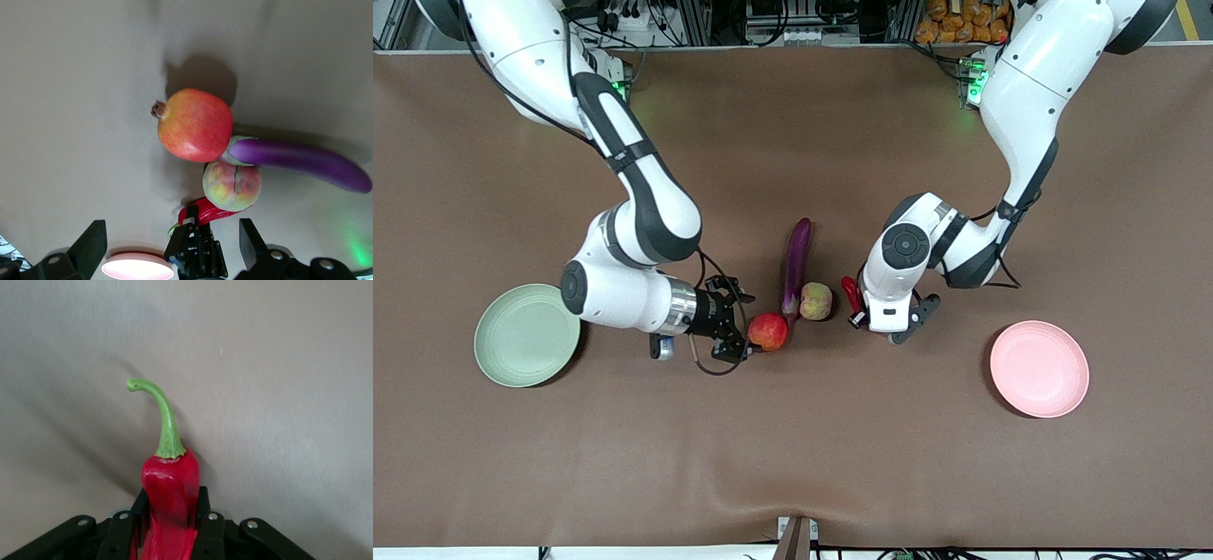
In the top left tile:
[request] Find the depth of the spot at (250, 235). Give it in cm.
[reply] 12.3 cm
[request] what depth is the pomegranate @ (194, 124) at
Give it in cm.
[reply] 19.7 cm
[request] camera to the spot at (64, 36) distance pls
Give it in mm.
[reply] 210 mm
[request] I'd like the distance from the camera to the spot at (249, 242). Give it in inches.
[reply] 4.8 in
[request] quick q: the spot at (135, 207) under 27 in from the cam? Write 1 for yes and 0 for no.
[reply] 1
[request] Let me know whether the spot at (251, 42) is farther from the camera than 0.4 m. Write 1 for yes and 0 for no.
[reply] 0
